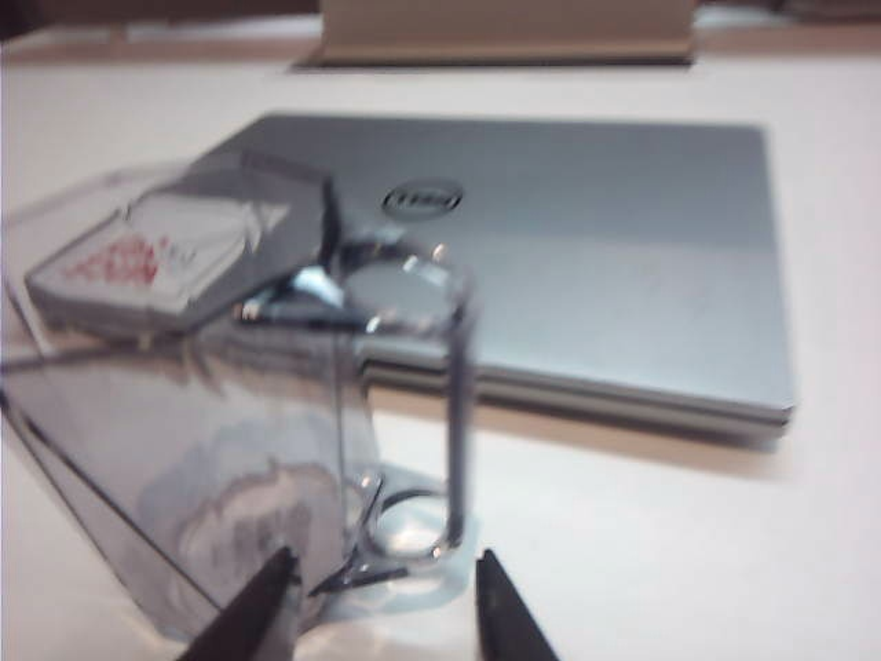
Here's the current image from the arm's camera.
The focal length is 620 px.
I need to know whether the laptop @ (578, 234) is less than 10cm from the hand's fingertips. Return a boolean. -> false
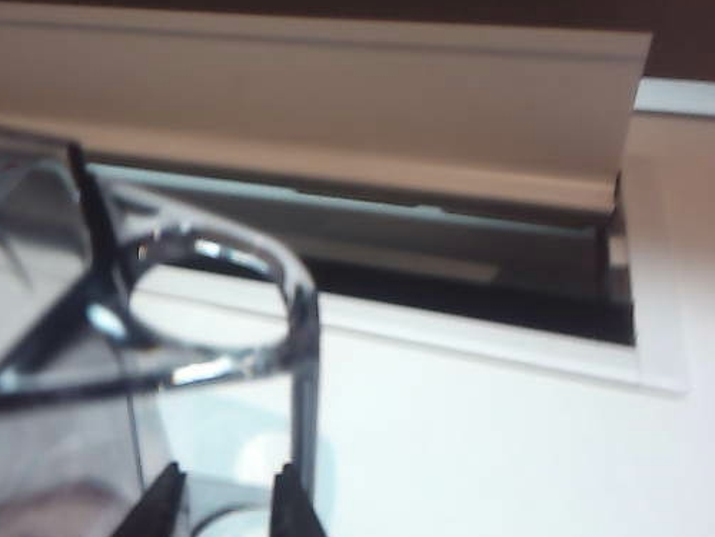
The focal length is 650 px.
I need to know whether the angular handle @ (256, 281) is less than 22cm from the hand's fingertips. Return a boolean. -> true
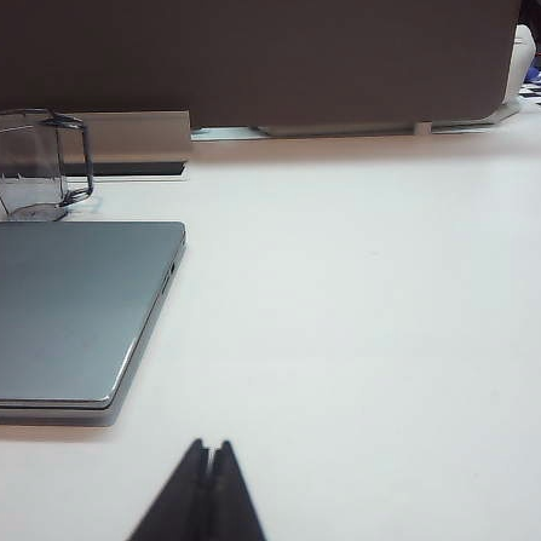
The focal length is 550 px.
I need to know whether the lid @ (16, 311) is less than 80cm from the hand's fingertips. Return a boolean. -> true
